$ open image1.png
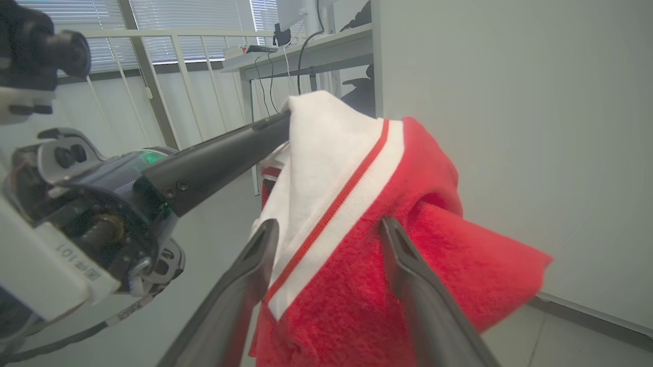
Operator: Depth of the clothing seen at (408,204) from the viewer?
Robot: The range from the camera to the clothing seen at (408,204) is 10.6 centimeters.
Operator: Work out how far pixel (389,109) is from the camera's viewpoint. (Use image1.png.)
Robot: In camera coordinates, pixel (389,109) has a depth of 73.8 centimeters.
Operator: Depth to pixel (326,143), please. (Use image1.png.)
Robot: The depth of pixel (326,143) is 11.5 centimeters.
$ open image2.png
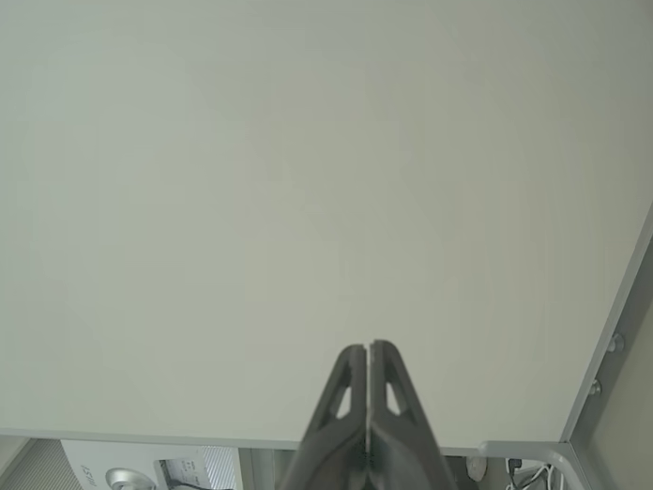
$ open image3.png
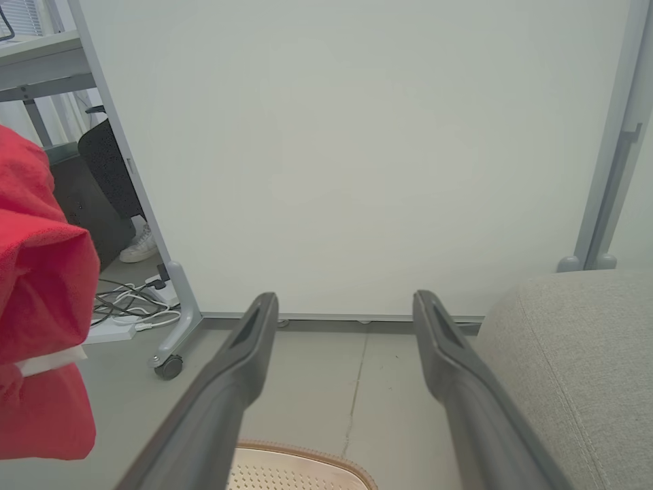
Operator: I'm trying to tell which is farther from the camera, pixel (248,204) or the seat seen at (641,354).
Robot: Comparing how far pixel (248,204) and the seat seen at (641,354) are from the camera, the farther is pixel (248,204).
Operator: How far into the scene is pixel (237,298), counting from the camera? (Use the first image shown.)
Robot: Pixel (237,298) has a depth from the camera of 7.1 centimeters.
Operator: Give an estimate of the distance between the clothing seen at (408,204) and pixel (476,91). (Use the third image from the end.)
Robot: Between the clothing seen at (408,204) and pixel (476,91), the distance is 61.4 centimeters.
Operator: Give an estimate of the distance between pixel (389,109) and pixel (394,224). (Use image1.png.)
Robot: From pixel (389,109) to pixel (394,224) it is 72.1 centimeters.
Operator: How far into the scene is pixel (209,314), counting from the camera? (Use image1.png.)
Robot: The estimated depth of pixel (209,314) from the camera is 6.3 centimeters.
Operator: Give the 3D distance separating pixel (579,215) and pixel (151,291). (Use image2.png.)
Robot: The real-world distance between pixel (579,215) and pixel (151,291) is approximately 69.5 centimeters.
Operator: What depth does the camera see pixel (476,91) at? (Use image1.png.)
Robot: The camera sees pixel (476,91) at a depth of 56.8 centimeters.
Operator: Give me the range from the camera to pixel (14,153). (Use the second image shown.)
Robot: From the look of it, pixel (14,153) is 69.8 centimeters from the camera.
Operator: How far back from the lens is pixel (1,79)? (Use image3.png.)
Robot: Pixel (1,79) sits 85.0 centimeters from the camera.
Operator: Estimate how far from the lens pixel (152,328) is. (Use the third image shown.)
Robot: Seen from the camera, pixel (152,328) lies at a depth of 106.0 centimeters.
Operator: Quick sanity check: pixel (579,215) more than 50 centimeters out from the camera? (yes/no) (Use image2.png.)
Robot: Yes.
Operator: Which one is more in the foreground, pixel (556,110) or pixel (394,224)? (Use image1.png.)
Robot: Depth-wise, of pixel (556,110) and pixel (394,224), the nearer is pixel (394,224).
